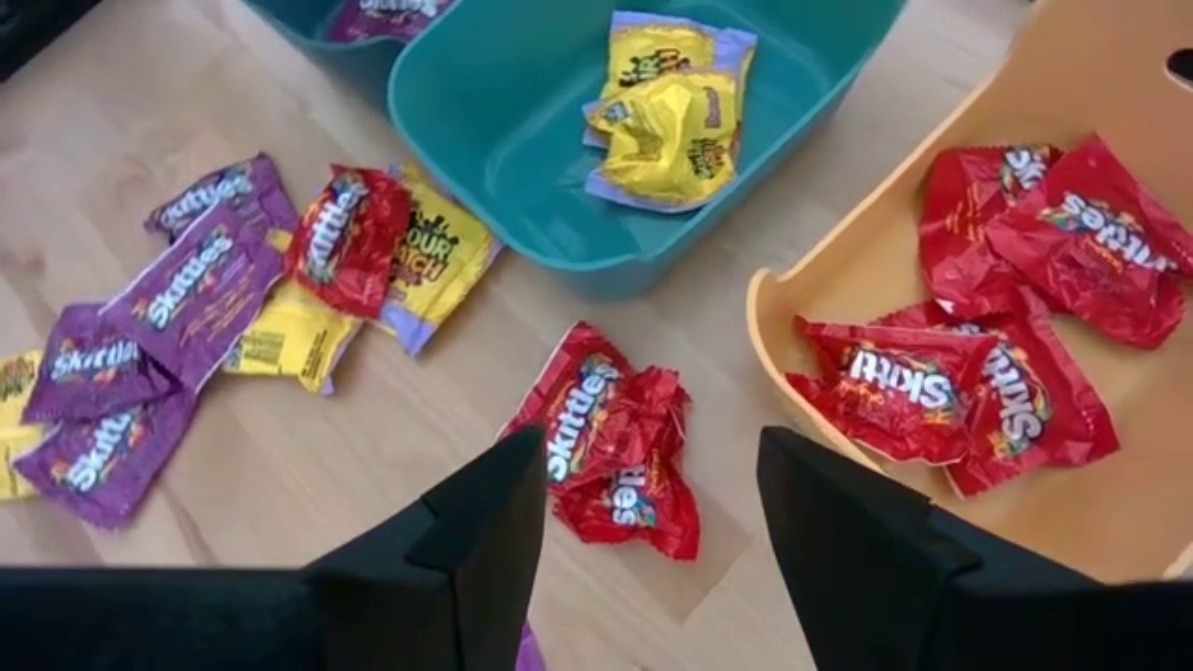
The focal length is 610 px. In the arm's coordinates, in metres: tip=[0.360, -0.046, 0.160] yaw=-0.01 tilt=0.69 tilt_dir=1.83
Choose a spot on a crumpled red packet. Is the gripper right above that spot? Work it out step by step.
Crumpled red packet: at (616, 438)
Where the gripper would land: (699, 493)
Error right in the image ≈ -0.033 m
Error up in the image ≈ 0.021 m
Image right, in the arm's axes = (cos(yaw), sin(yaw)) = (cos(-0.01), sin(-0.01)) = (1.000, -0.010)
Image up, in the arm's axes = (-sin(yaw), cos(yaw)) = (0.010, 1.000)
Move = error right · image right + error up · image up = -0.033 · (1.000, -0.010) + 0.021 · (0.010, 1.000) = (-0.033, 0.021) m
Target = tip + move = (0.360, -0.046) + (-0.033, 0.021) = (0.327, -0.025) m
Distance to move = √((-0.033)² + 0.021²) = 0.039 m
Lined up (within 0.02 m)? 0.039 ≥ 0.02, so no
